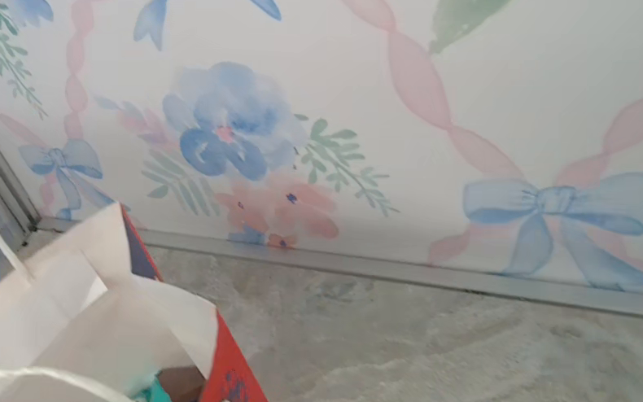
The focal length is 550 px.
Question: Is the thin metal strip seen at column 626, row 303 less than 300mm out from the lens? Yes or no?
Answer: no

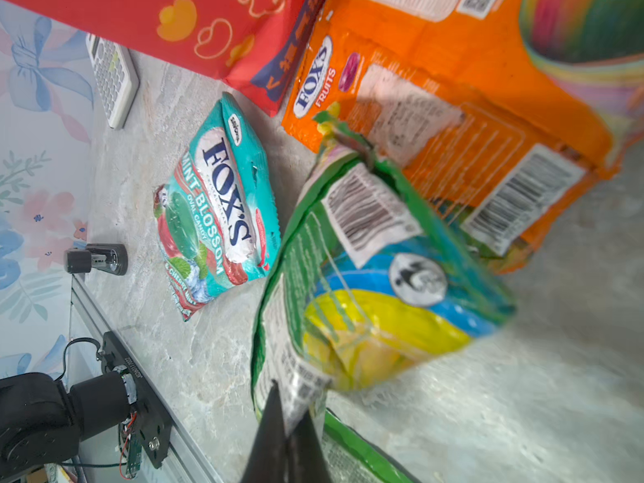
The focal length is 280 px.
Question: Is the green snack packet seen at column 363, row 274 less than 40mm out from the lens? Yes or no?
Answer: no

